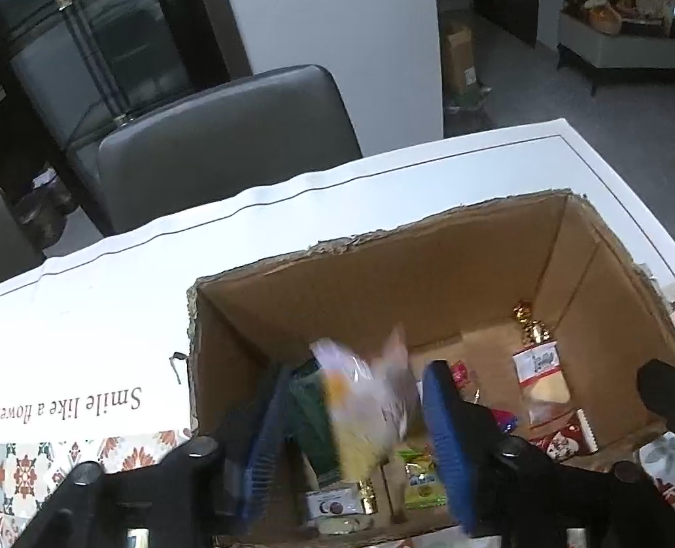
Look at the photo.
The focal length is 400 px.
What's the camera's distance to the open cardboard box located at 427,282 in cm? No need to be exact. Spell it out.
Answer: Twenty-five centimetres.
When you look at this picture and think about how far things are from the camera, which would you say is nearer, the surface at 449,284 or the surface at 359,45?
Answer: The surface at 449,284.
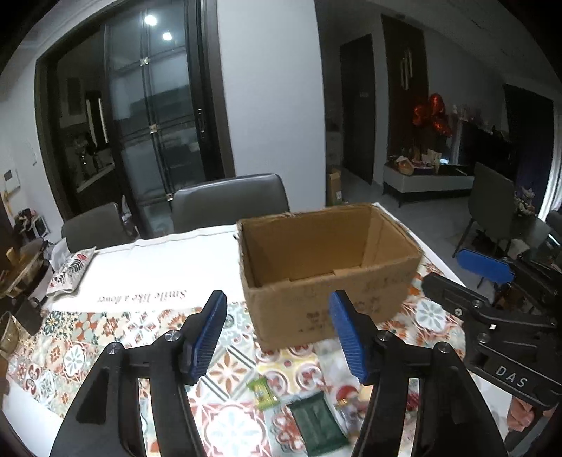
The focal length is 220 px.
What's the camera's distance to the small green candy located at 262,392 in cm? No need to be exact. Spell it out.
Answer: Twenty-four centimetres.
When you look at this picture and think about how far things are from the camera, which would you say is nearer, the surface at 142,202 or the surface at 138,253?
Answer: The surface at 138,253.
